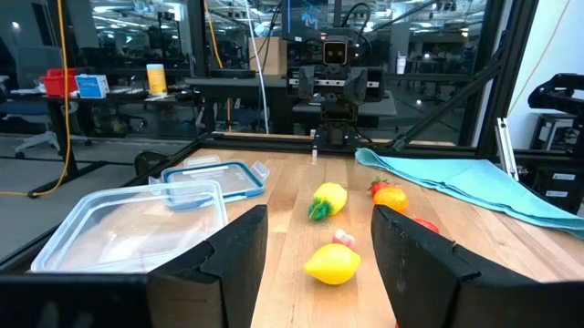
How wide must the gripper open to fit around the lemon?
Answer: 4.7 cm
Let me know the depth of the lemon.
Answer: 31.4 cm
